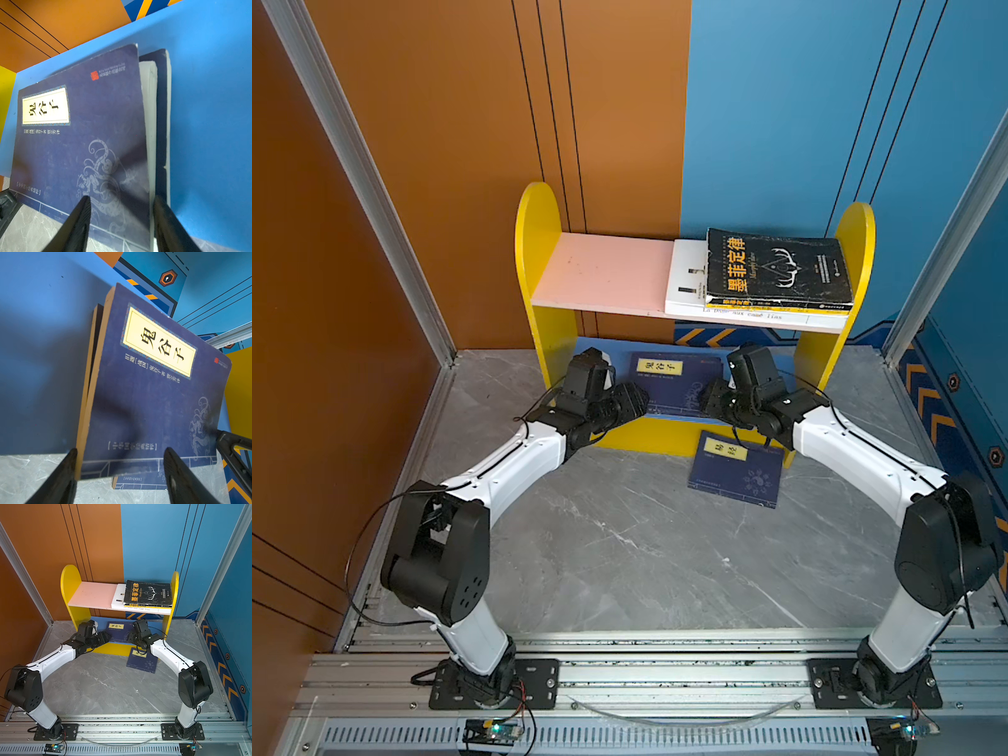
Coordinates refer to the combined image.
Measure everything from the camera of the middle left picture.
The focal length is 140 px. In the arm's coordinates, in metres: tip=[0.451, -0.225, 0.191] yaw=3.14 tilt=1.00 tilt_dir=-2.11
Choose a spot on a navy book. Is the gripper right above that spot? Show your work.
Navy book: at (155, 393)
Going straight down, the gripper lands at: (119, 456)
Error right in the image: about 0.033 m
Error up in the image: about 0.043 m
Image right, in the arm's axes = (cos(yaw), sin(yaw)) = (cos(3.14), sin(3.14)) = (-1.000, 0.002)
Image up, in the arm's axes = (-sin(yaw), cos(yaw)) = (-0.002, -1.000)
Move = error right * image right + error up * image up = 0.033 * (-1.000, 0.002) + 0.043 * (-0.002, -1.000) = (-0.033, -0.043) m
Target = tip + move = (0.451, -0.225) + (-0.033, -0.043) = (0.418, -0.268) m
Length of the move = sqrt((-0.033)^2 + (-0.043)^2) = 0.054 m
Lined up (within 0.02 m)? 0.054 >= 0.02, so no
